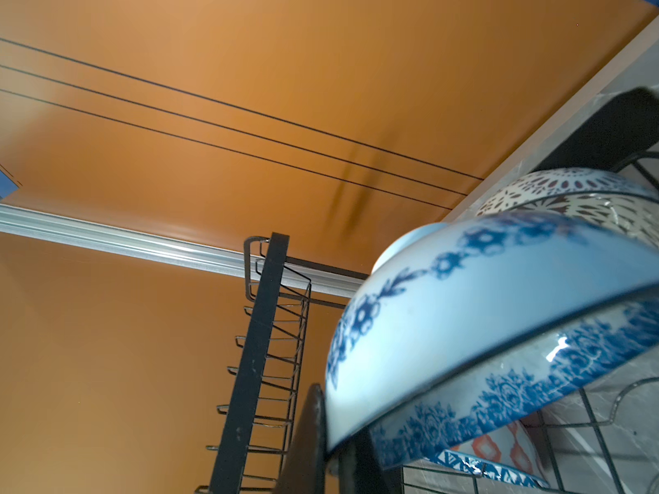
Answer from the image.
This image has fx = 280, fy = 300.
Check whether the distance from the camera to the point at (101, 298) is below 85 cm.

yes

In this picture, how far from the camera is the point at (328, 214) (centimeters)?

~50.1 cm

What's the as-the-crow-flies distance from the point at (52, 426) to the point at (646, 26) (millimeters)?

~922 mm

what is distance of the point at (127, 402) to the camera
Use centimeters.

~54.0 cm

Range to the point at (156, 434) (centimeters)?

~53.1 cm

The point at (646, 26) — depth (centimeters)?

~21.9 cm

